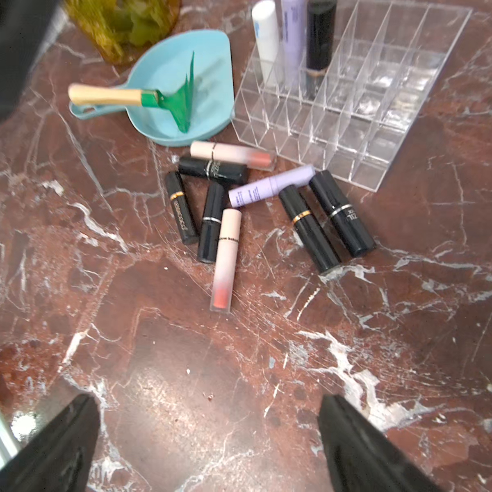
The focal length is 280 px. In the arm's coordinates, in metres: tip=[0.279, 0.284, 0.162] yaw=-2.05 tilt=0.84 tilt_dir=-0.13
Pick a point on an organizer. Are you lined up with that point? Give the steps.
Organizer: at (335, 121)
Going straight down, the gripper lands at: (272, 369)
Error right in the image ≈ 0.072 m
Error up in the image ≈ 0.203 m
Image right, in the arm's axes = (cos(yaw), sin(yaw)) = (cos(-2.05), sin(-2.05)) = (-0.461, -0.887)
Image up, in the arm's axes = (-sin(yaw), cos(yaw)) = (0.887, -0.461)
Move = error right × image right + error up × image up = 0.072 × (-0.461, -0.887) + 0.203 × (0.887, -0.461) = (0.147, -0.157) m
Target = tip + move = (0.279, 0.284) + (0.147, -0.157) = (0.426, 0.127) m
Length of the move = √(0.147² + (-0.157)²) = 0.215 m
Lined up (within 0.02 m)? 0.215 ≥ 0.02, so no
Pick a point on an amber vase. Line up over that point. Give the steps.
Amber vase: at (124, 26)
Going straight down, the gripper lands at: (272, 369)
Error right in the image ≈ -0.166 m
Error up in the image ≈ 0.397 m
Image right, in the arm's axes = (cos(yaw), sin(yaw)) = (cos(-2.05), sin(-2.05)) = (-0.461, -0.887)
Image up, in the arm's axes = (-sin(yaw), cos(yaw)) = (0.887, -0.461)
Move = error right × image right + error up × image up = -0.166 × (-0.461, -0.887) + 0.397 × (0.887, -0.461) = (0.429, -0.036) m
Target = tip + move = (0.279, 0.284) + (0.429, -0.036) = (0.708, 0.248) m
Length of the move = √(0.429² + (-0.036)²) = 0.431 m
Lined up already (within 0.02 m)? 0.431 ≥ 0.02, so no
